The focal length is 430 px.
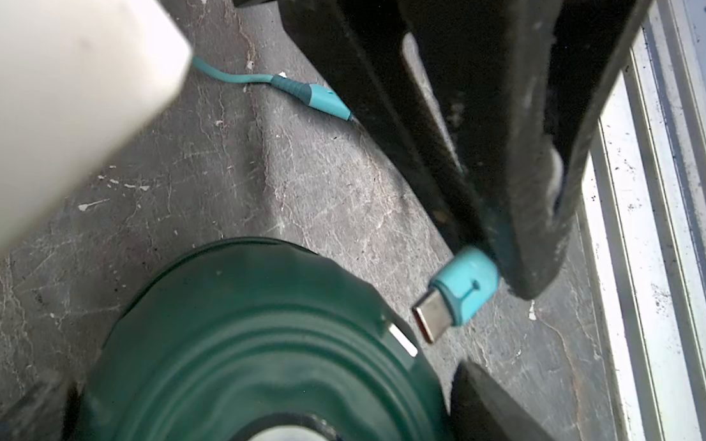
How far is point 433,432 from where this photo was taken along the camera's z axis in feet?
0.308

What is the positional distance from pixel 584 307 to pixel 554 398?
0.043m

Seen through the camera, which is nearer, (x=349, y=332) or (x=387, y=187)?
(x=349, y=332)

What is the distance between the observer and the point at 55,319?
161mm

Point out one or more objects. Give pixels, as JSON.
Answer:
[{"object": "teal cable plug", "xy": [459, 284]}]

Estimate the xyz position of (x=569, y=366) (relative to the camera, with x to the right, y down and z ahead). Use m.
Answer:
(0.096, 0.061, 0.239)

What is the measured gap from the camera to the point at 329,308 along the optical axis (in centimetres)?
8.7

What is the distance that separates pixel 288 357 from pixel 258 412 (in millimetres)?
10

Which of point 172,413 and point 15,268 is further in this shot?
point 15,268

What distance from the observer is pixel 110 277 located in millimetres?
169

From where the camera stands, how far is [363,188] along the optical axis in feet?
0.690

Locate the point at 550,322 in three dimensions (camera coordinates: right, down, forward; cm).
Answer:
(8.9, 4.3, 23.8)

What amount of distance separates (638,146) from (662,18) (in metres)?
0.078

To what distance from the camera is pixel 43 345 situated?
159mm

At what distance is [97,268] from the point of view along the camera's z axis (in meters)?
0.168

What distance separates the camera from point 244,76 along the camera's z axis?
7.61 inches

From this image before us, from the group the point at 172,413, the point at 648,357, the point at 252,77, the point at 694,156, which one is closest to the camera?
the point at 172,413
